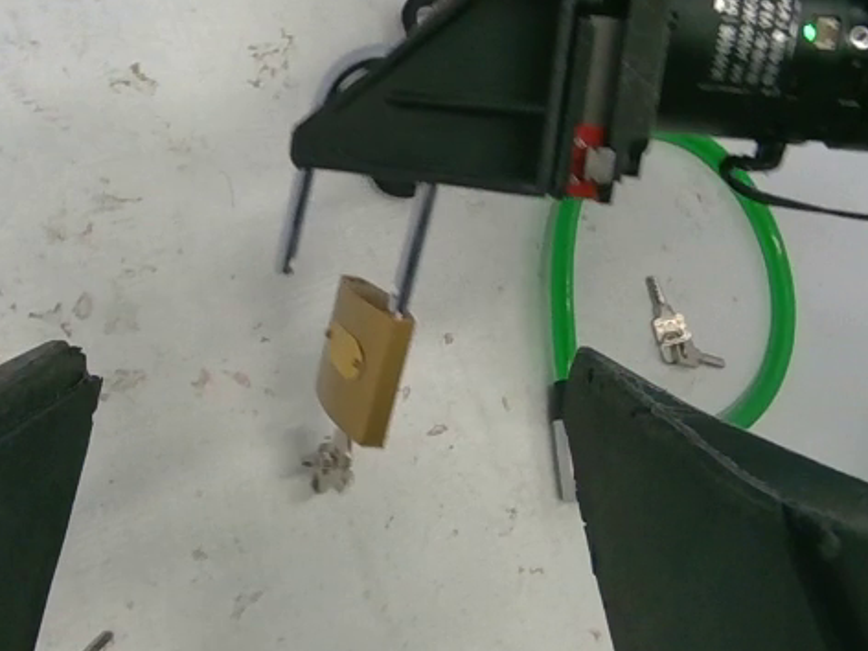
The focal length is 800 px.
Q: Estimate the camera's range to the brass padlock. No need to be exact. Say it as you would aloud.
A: Twenty-seven centimetres.
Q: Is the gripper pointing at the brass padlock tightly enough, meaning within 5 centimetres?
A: No.
